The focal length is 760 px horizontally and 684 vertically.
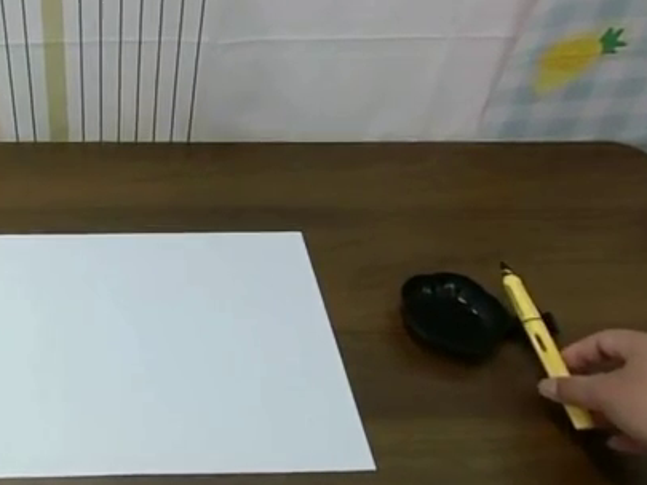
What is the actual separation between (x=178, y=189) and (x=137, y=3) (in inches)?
7.24

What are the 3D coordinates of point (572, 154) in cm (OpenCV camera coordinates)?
(22.2, -9.4, 79.3)

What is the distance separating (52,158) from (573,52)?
1.523 ft

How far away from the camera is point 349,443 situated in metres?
0.527

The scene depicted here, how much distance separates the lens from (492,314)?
0.621 m

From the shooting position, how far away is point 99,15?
575mm

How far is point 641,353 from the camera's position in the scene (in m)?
0.524

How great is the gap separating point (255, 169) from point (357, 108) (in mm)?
111

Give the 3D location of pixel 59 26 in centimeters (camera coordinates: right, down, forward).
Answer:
(-20.5, -19.1, 57.1)

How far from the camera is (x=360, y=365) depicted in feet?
1.888

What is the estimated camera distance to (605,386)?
1.683 ft

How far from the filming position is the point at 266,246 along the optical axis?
2.071 ft

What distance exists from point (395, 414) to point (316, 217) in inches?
7.37

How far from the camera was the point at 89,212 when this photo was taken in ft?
2.039

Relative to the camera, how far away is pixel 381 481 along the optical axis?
517 mm

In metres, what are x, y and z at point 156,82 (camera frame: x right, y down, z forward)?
(-0.139, -0.152, 0.642)
